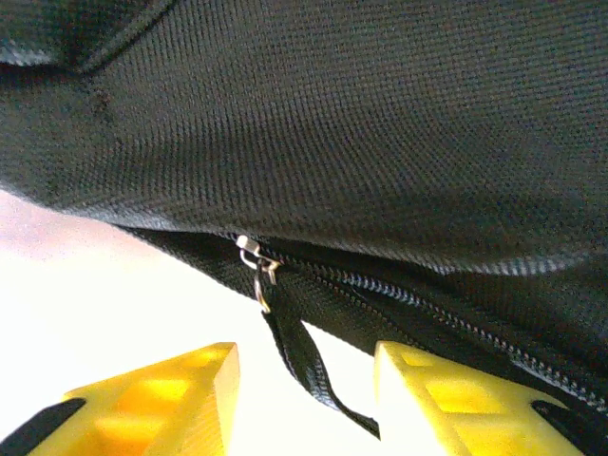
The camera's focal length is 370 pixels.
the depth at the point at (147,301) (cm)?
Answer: 20.9
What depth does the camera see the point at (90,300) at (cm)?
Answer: 22.0
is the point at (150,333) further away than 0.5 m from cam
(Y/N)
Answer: N
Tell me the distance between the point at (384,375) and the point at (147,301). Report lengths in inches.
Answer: 6.5
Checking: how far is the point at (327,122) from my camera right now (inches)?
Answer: 4.4
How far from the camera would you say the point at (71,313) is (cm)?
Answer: 22.6
